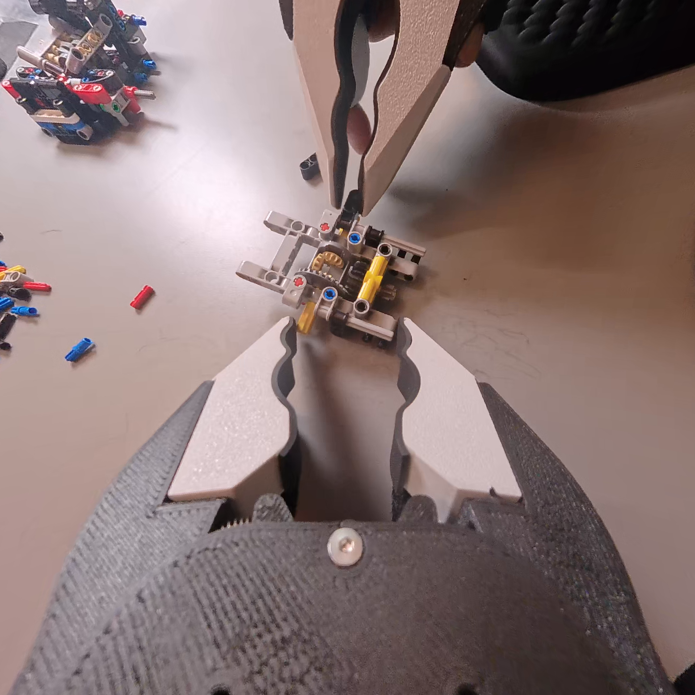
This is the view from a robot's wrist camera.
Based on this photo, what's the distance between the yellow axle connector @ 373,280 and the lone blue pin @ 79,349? about 17 centimetres
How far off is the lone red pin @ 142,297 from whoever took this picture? about 17 centimetres
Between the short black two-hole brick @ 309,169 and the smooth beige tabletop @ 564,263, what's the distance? about 16 centimetres
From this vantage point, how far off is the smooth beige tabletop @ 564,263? about 16 centimetres
